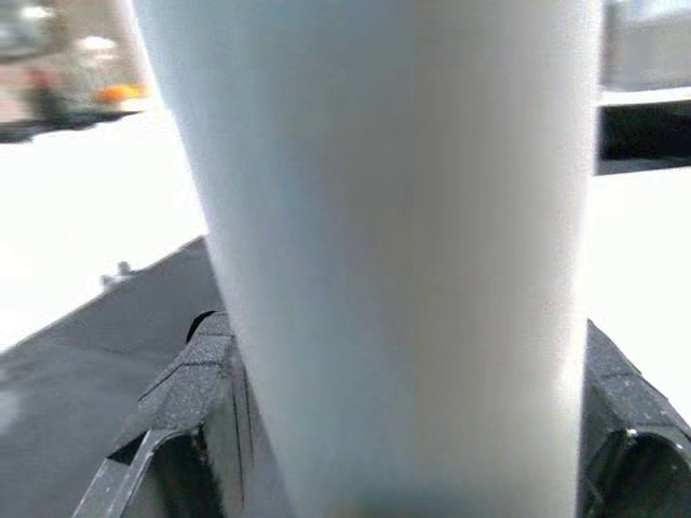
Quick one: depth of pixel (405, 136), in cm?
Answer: 4
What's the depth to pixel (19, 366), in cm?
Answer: 40
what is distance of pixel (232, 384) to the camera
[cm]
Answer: 7
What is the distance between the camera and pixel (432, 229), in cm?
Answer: 5
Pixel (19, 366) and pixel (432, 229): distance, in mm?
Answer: 478
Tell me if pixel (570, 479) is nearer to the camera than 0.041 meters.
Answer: No
